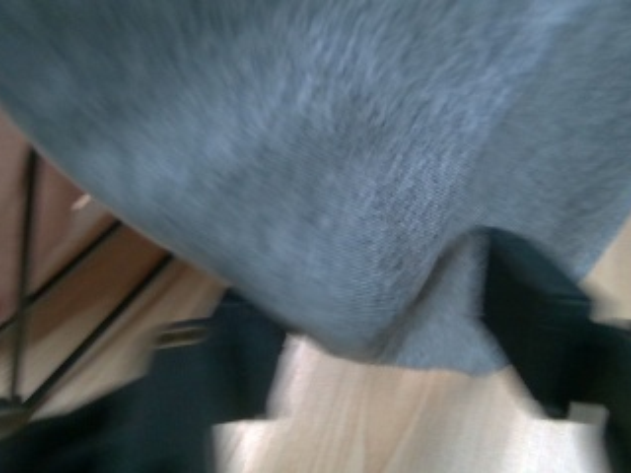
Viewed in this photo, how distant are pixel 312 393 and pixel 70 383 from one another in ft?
0.33

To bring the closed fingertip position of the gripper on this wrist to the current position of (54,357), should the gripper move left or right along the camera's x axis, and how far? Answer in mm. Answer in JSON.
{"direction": "left", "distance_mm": 125}

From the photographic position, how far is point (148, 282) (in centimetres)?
20.8

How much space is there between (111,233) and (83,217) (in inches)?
0.66

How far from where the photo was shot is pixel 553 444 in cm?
19.8

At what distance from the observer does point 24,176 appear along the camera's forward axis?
0.12 m

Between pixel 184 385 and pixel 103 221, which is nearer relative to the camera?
pixel 184 385

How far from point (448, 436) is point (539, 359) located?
0.479 feet

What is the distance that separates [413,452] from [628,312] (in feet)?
0.58

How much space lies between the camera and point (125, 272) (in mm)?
209

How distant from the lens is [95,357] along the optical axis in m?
0.19

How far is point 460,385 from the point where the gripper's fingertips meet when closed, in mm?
127

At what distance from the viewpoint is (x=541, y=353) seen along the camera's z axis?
0.07 meters

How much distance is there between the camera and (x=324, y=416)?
188 millimetres

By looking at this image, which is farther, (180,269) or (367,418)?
(180,269)

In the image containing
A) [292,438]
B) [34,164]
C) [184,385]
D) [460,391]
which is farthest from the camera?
[460,391]

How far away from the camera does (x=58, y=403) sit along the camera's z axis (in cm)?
17.4

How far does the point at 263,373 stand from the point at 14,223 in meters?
0.09

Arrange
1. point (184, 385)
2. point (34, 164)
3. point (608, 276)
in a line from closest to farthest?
1. point (184, 385)
2. point (34, 164)
3. point (608, 276)

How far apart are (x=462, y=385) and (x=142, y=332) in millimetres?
153

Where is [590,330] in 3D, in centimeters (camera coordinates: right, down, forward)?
(4.3, 1.5, 6.3)

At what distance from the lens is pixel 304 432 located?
183 millimetres

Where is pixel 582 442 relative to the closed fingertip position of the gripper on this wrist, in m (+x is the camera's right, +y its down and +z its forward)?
(0.114, 0.094, 0.088)

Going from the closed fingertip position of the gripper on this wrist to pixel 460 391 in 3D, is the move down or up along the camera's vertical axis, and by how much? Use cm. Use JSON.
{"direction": "down", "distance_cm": 6.8}

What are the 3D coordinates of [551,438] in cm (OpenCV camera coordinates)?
(11.4, 9.8, 19.9)

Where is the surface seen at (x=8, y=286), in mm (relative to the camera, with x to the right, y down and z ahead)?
(-103, 17, 150)
